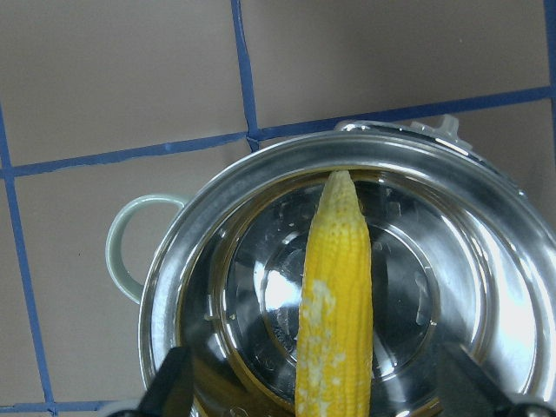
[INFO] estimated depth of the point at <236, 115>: 0.346 metres
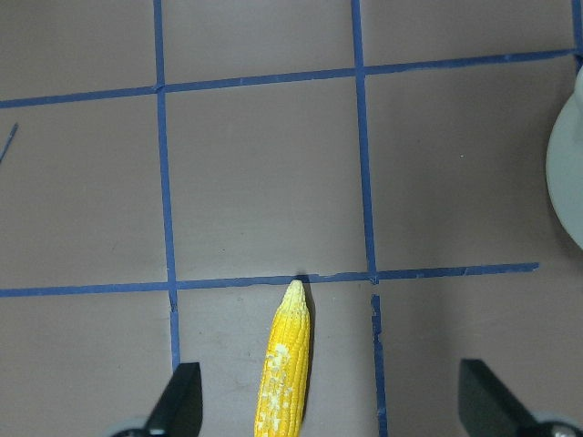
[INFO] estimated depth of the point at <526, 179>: 0.473 metres
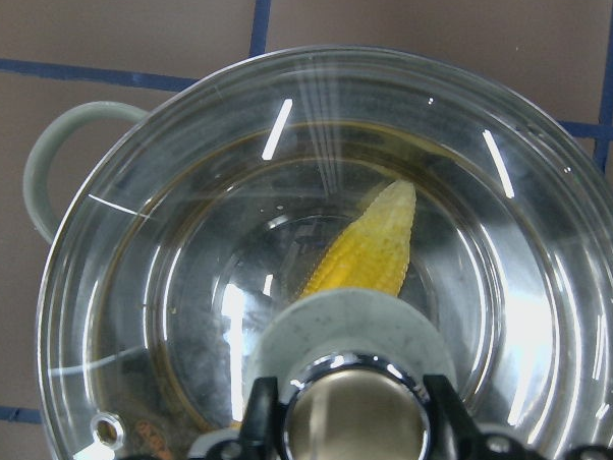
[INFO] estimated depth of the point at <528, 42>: 0.312 metres
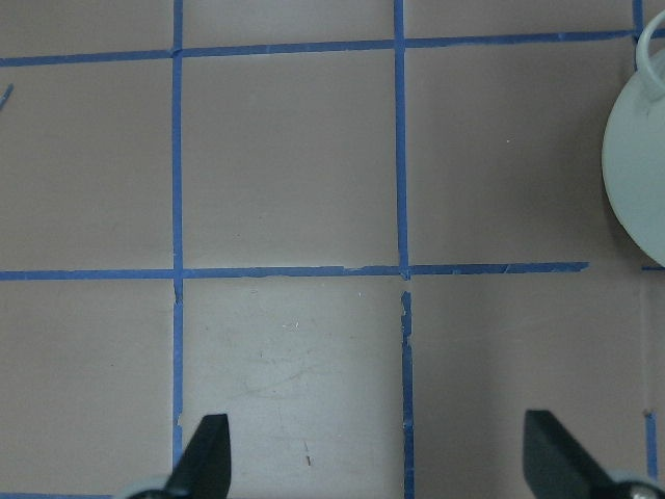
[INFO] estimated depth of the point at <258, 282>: 0.504 metres
